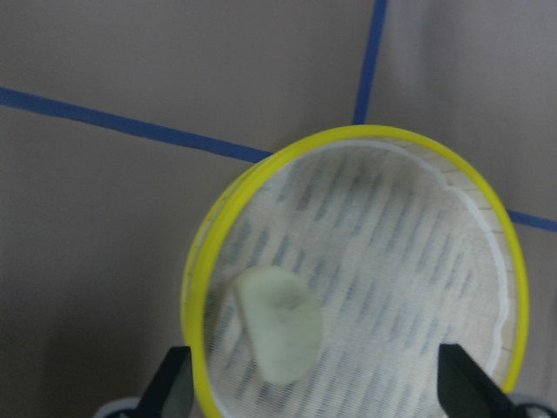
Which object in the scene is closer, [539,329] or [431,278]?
[431,278]

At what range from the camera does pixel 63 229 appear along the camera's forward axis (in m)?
0.240

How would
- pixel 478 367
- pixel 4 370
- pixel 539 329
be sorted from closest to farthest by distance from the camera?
pixel 478 367
pixel 4 370
pixel 539 329

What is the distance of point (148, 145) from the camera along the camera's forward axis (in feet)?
0.836

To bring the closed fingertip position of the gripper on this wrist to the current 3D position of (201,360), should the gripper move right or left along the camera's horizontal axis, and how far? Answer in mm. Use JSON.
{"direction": "left", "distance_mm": 53}

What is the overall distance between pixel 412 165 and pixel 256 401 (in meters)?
0.180

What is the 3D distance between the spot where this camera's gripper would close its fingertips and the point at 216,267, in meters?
0.097

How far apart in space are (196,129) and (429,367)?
230 mm

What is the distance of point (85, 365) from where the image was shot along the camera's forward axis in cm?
24.3

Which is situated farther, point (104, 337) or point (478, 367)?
point (104, 337)

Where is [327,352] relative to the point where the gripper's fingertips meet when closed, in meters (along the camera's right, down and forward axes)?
(0.018, 0.036, 0.104)

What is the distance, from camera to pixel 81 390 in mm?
242

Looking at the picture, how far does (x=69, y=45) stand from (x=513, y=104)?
340 mm

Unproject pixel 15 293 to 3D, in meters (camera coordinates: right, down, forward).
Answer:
(-0.155, 0.050, 0.233)

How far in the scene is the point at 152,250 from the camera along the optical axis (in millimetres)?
255

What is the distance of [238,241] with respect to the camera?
24.5 centimetres

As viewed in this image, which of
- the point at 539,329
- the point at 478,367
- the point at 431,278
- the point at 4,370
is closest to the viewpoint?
the point at 478,367

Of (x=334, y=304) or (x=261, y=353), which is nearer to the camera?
(x=261, y=353)

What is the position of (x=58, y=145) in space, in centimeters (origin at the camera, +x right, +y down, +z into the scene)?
(-13.3, -3.7, 24.0)

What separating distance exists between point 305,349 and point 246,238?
0.079 metres

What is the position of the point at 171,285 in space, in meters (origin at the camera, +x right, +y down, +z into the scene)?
(-0.071, 0.049, 0.258)

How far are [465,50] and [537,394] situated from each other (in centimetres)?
30.0

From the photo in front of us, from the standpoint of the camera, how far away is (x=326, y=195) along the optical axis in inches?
10.30

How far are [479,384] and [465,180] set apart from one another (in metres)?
0.175

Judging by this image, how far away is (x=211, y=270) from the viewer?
22.6 centimetres

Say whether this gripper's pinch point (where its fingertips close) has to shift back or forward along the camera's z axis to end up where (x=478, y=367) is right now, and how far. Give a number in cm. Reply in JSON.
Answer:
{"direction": "back", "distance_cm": 3.4}

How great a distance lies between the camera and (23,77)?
0.769ft
